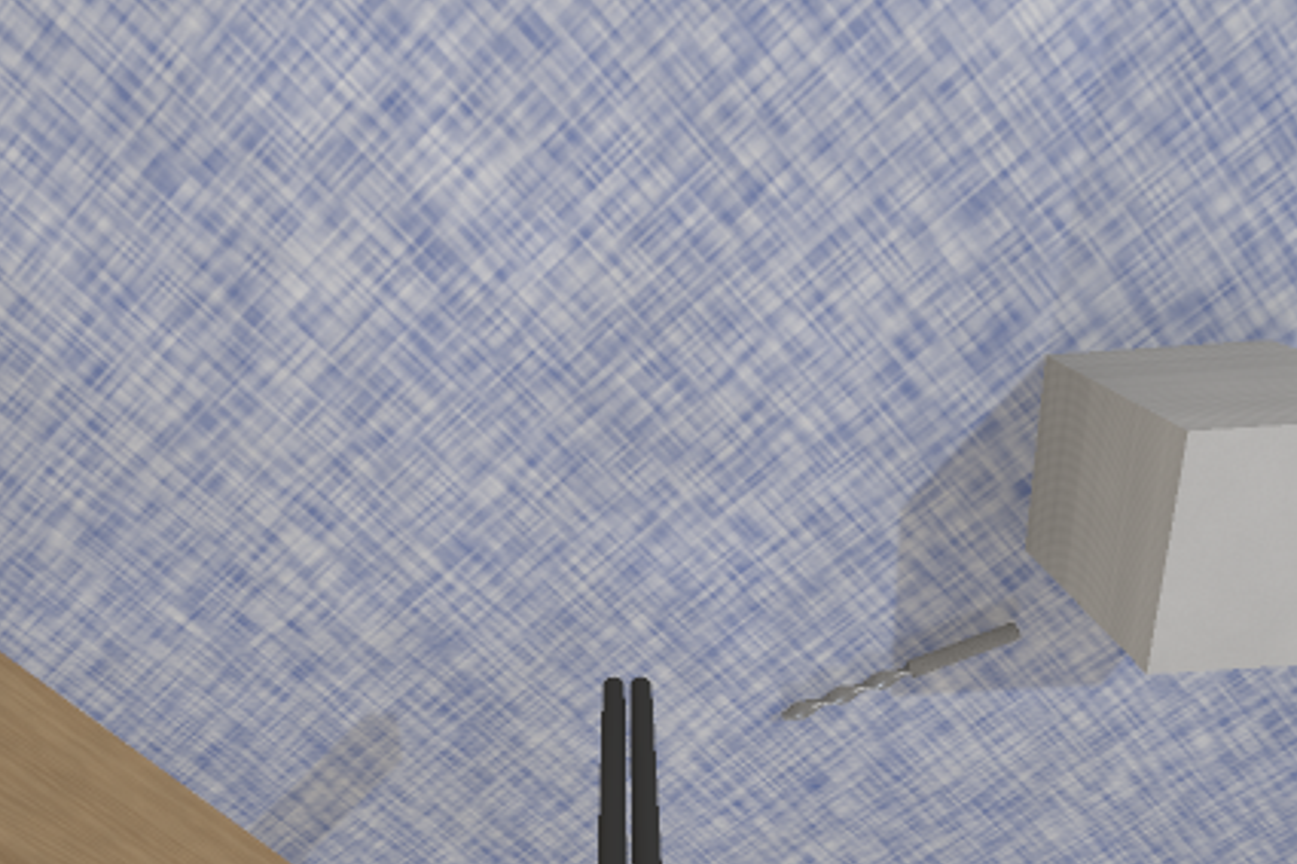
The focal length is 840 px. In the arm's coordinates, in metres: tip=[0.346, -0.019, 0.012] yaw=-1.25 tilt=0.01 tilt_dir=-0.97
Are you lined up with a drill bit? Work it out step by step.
Drill bit: pixel (910, 667)
Going straight down, the gripper lands at: (620, 501)
Error right in the picture ≈ 0.073 m
Error up in the picture ≈ -0.046 m
Picture right, in the arm's axes = (cos(yaw), sin(yaw)) = (cos(-1.25), sin(-1.25)) = (0.315, -0.949)
Picture up, in the arm's axes = (-sin(yaw), cos(yaw)) = (0.949, 0.315)
Move = error right × picture right + error up × picture up = 0.073 × (0.315, -0.949) + (-0.046) × (0.949, 0.315) = (-0.021, -0.084) m
New position = tip + move = (0.346, -0.019) + (-0.021, -0.084) = (0.325, -0.103) m
Distance to move = √((-0.021)² + (-0.084)²) = 0.087 m
Lined up (within 0.02 m)? 0.087 ≥ 0.02, so no
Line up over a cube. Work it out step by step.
Cube: pixel (1243, 505)
Going straight down, the gripper lands at: (620, 501)
Error right in the picture ≈ 0.109 m
Error up in the picture ≈ 0.020 m
Picture right, in the arm's axes = (cos(yaw), sin(yaw)) = (cos(-1.25), sin(-1.25)) = (0.315, -0.949)
Picture up, in the arm's axes = (-sin(yaw), cos(yaw)) = (0.949, 0.315)
Move = error right × picture right + error up × picture up = 0.109 × (0.315, -0.949) + 0.020 × (0.949, 0.315) = (0.053, -0.097) m
New position = tip + move = (0.346, -0.019) + (0.053, -0.097) = (0.399, -0.116) m
Distance to move = √(0.053² + (-0.097)²) = 0.111 m
Lined up before the move (within 0.02 m)? 0.111 ≥ 0.02, so no
